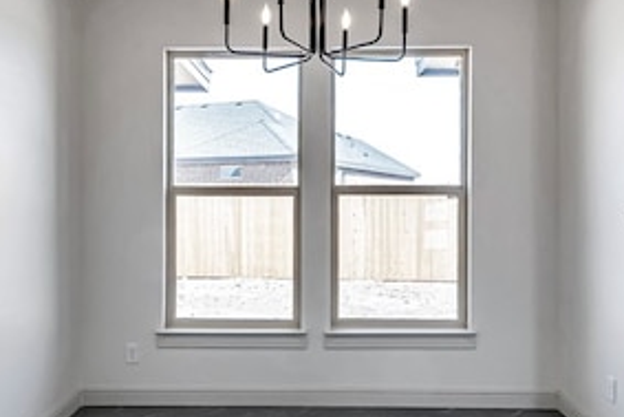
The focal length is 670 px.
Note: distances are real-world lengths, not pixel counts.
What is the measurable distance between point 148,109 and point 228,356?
5.24 feet

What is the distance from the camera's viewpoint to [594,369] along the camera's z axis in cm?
364

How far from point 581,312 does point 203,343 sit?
7.24 feet

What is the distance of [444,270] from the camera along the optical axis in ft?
13.9

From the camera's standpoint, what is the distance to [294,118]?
4.22 metres

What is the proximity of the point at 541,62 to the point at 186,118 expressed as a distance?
223cm

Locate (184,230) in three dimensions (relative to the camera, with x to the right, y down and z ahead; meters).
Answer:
(-0.81, 0.14, 4.24)

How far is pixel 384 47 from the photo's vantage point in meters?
4.09

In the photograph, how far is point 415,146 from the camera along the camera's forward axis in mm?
4239

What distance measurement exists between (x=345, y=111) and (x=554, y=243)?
1515 mm

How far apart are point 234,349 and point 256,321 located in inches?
8.8

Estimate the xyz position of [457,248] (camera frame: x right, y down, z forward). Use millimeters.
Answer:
(910, 245, 4244)

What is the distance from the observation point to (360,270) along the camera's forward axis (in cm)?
424

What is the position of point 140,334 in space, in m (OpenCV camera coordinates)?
(-1.06, 0.77, 4.13)

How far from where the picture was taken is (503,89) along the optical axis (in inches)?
162

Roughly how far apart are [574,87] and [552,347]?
5.13 feet

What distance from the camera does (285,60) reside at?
4141mm

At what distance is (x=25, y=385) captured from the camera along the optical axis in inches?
132
